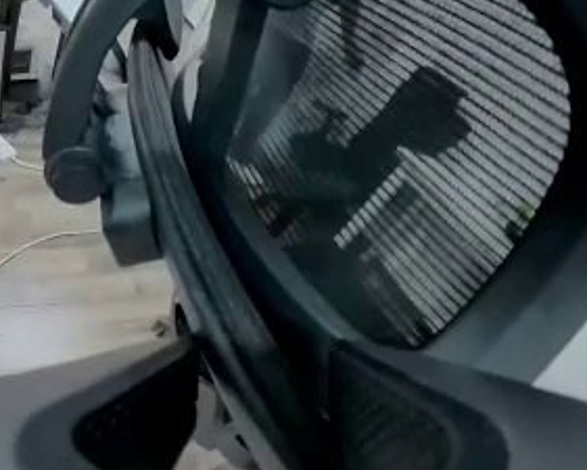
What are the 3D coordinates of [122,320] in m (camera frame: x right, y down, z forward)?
(-0.550, 0.296, 0.940)

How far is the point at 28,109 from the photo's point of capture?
113.4 centimetres

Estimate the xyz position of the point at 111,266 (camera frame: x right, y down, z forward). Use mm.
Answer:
(-645, 130, 1024)

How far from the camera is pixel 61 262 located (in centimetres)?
91.2

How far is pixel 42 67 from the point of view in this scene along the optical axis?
1.282m

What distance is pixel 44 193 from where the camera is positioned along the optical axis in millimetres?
999

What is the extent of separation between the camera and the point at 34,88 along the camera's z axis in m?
1.228

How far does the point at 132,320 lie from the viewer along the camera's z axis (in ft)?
3.157

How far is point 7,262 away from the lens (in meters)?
0.788

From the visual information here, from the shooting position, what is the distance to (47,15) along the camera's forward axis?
43.23 inches

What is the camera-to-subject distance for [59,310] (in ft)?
2.721

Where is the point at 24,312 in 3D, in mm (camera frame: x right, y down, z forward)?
(-797, 266, 756)
